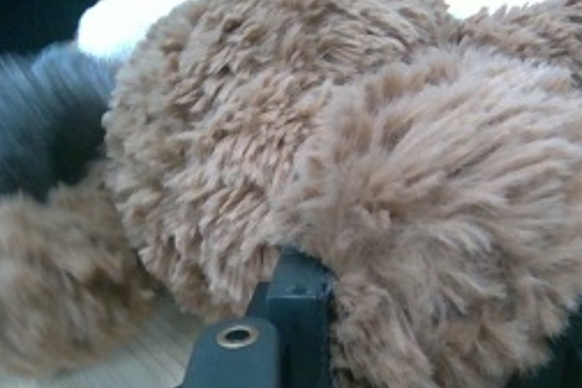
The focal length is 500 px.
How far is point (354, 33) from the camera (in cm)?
11.5
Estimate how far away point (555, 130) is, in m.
0.08
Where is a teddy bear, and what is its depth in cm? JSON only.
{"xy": [345, 125], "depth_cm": 8.4}
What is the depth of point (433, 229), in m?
0.08
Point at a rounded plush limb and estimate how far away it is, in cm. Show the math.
Position in the image: (444, 199)
Edges: (407, 66), (505, 379)
Span in pixels = sqrt((505 - 407)^2 + (379 - 66)^2) = 328 px
Physical span ≈ 5.4 cm
Depth = focal length * physical span / span in pixels = 500 * 5.4 / 328 = 8.2 cm
